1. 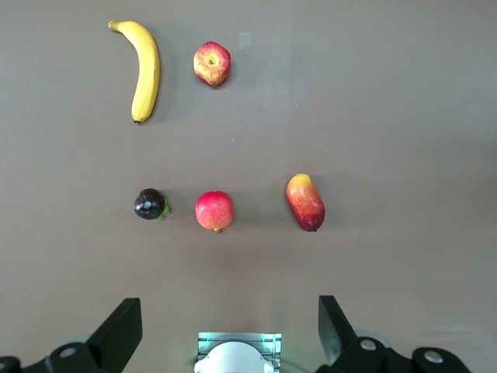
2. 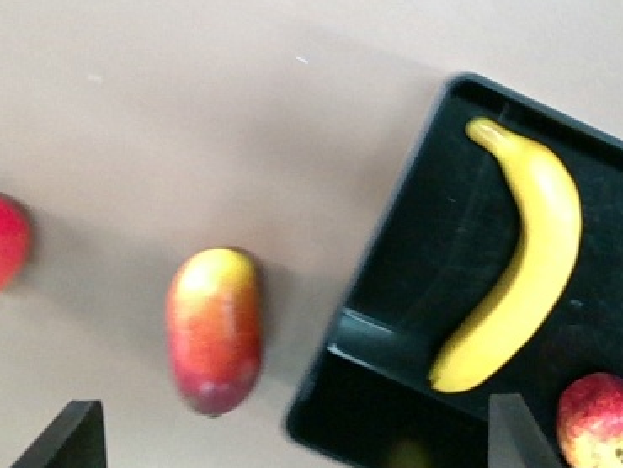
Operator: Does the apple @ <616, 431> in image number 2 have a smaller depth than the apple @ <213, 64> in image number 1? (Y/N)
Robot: Y
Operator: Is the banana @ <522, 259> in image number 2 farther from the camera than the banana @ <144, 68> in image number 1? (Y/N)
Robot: N
